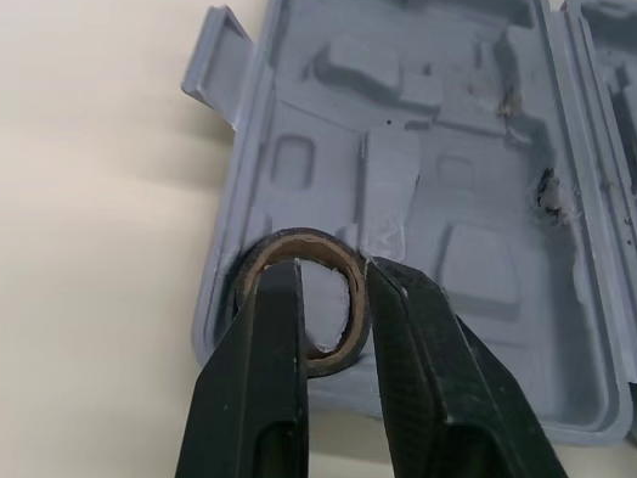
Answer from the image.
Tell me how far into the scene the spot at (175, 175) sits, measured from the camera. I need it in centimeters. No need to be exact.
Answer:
16 centimeters.
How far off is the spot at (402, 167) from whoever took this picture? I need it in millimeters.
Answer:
163 millimeters.
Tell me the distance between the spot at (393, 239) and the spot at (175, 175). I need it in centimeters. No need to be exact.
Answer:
8 centimeters.
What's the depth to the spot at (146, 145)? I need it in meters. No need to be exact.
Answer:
0.17 meters.
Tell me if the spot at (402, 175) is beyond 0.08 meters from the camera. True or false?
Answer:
True.
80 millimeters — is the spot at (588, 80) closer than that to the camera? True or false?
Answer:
False.
